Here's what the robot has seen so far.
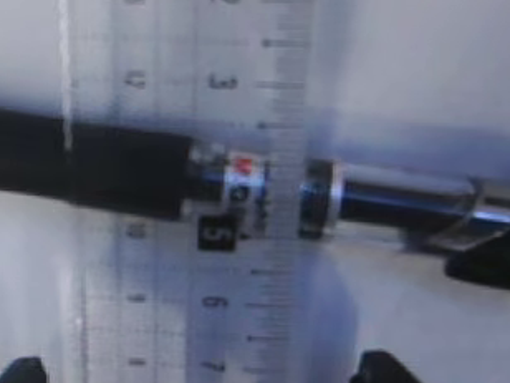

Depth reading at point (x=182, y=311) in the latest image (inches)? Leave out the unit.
4.6
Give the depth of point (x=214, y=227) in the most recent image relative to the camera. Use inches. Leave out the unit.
4.3
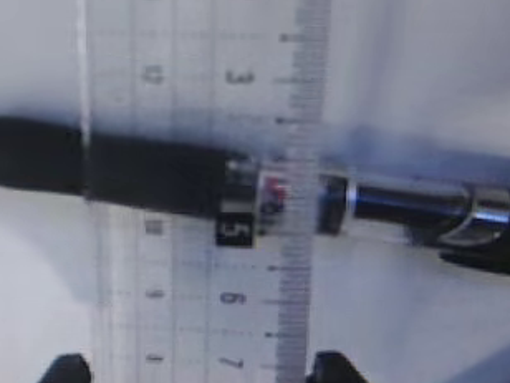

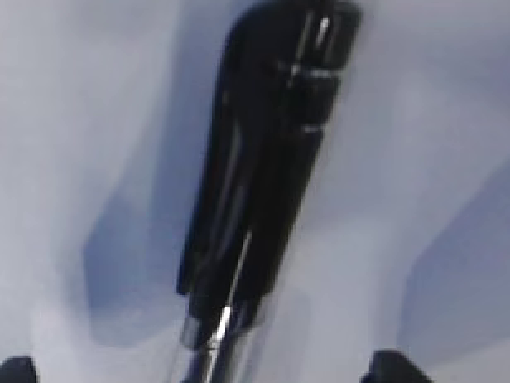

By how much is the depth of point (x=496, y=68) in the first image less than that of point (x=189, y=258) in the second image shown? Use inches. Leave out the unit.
0.8
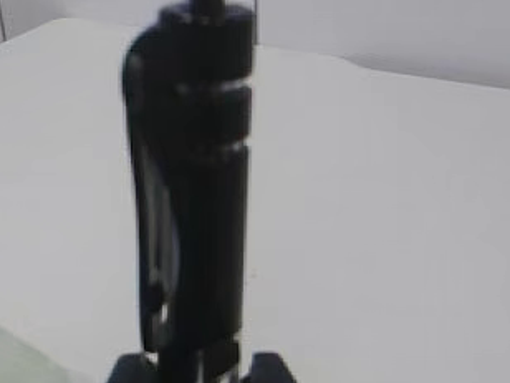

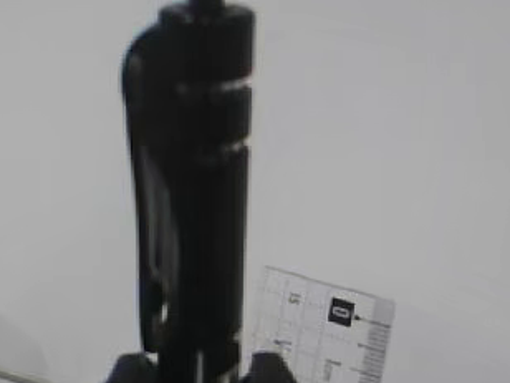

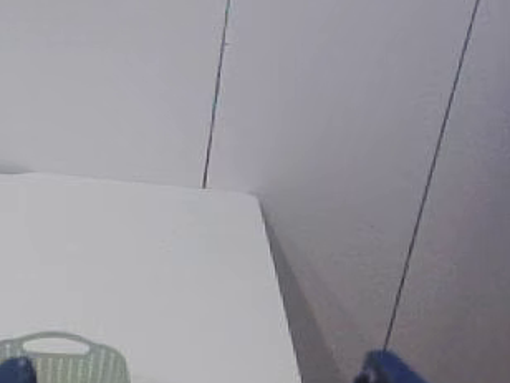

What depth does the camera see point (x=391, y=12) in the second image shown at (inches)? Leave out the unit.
4.9
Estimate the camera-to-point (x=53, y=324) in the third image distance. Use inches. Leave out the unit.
5.2
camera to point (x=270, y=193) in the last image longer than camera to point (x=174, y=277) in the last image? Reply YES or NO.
YES
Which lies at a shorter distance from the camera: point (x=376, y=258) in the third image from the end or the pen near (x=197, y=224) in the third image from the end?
pen near (x=197, y=224) in the third image from the end
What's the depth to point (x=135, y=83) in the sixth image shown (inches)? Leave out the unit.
52.5
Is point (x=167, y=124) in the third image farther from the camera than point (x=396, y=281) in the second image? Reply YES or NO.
NO
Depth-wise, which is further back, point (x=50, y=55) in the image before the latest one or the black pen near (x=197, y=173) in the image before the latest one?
point (x=50, y=55) in the image before the latest one
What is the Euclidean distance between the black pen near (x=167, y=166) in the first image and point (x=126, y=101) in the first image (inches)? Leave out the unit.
0.4
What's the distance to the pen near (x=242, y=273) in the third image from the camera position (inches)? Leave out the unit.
4.6
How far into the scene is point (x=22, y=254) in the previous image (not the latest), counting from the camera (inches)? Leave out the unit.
15.5
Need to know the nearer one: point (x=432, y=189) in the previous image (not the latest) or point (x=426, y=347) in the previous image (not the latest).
point (x=426, y=347) in the previous image (not the latest)
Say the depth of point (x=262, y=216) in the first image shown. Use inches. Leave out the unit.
4.3
